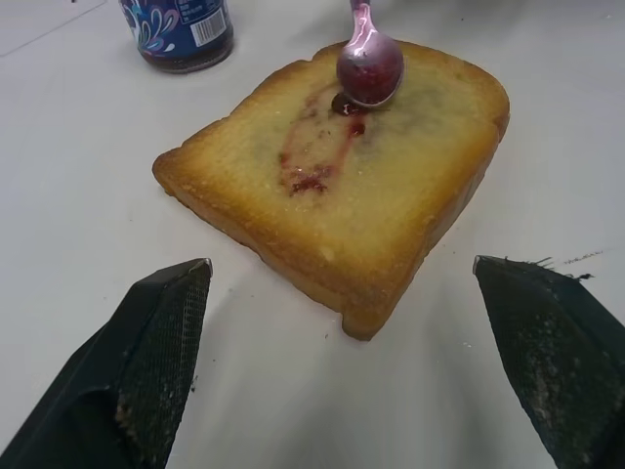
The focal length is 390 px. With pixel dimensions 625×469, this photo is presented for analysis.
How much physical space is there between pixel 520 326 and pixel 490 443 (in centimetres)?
4.5

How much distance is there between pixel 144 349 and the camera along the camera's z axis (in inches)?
2.54

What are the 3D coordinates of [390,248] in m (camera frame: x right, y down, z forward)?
(0.025, 0.004, 0.122)

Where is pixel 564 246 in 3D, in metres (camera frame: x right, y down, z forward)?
(0.094, 0.004, 0.141)

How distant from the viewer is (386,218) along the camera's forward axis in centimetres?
12.9

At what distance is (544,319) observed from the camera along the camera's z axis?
0.240 feet

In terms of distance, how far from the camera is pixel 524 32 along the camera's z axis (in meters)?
0.22

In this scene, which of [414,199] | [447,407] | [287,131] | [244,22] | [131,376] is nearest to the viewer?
[131,376]

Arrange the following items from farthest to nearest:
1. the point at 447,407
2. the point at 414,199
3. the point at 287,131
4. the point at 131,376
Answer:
the point at 287,131, the point at 414,199, the point at 447,407, the point at 131,376

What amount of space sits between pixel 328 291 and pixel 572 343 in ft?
0.22

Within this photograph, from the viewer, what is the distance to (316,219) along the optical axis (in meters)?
0.13

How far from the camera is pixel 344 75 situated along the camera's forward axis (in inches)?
6.11

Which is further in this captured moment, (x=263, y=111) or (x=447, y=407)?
(x=263, y=111)

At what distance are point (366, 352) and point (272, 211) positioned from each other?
56 mm

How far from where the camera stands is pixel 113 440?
59 mm

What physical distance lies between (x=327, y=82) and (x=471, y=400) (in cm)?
14.0

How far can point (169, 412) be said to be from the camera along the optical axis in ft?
0.24

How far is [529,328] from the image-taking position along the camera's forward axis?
0.257 feet

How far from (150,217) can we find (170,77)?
10.4 cm

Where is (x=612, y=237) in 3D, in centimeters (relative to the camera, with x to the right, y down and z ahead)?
(11.2, 0.0, 14.1)

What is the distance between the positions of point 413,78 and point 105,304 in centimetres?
15.8

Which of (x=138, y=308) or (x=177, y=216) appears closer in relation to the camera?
(x=138, y=308)

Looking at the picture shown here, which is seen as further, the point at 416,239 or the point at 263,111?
the point at 263,111
